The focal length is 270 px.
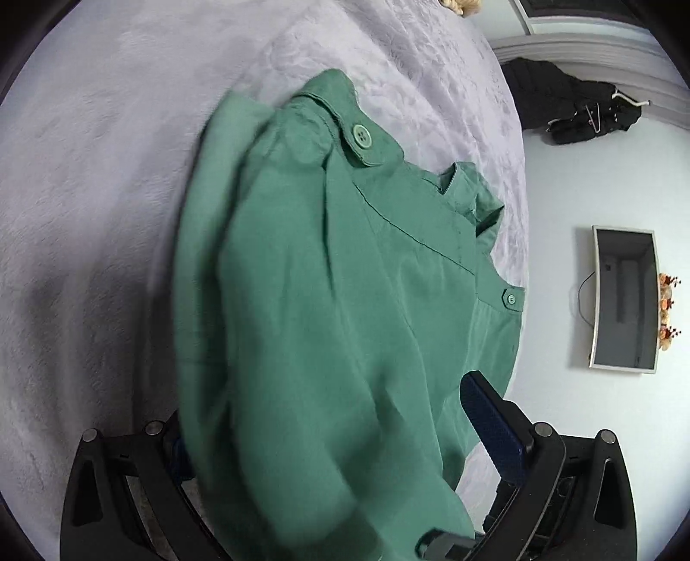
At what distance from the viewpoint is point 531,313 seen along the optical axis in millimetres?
1093

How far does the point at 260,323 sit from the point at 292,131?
0.08m

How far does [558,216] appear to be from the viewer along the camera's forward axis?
3.528 feet

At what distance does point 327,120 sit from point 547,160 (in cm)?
182.9

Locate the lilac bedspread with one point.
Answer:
(95,181)

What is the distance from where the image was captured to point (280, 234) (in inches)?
3.69

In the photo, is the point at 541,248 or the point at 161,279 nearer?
the point at 161,279

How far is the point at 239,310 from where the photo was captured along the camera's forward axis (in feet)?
0.27

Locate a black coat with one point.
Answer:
(578, 107)

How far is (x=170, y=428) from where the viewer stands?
63 mm

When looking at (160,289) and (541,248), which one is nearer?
(160,289)

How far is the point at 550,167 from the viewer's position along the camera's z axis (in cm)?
114.0

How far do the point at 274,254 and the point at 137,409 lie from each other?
95 mm

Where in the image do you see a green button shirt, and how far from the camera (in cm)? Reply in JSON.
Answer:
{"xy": [328, 301], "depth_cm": 10.6}

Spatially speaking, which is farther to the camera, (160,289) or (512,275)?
(512,275)

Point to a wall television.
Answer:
[625, 301]

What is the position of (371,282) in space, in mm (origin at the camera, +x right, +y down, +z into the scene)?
(13, -5, 127)

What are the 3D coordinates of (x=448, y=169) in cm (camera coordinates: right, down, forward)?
(11.7, -13.9, 26.2)

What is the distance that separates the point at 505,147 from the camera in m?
0.58

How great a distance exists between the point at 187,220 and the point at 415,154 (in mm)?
222

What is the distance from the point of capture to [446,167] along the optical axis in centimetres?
26.5
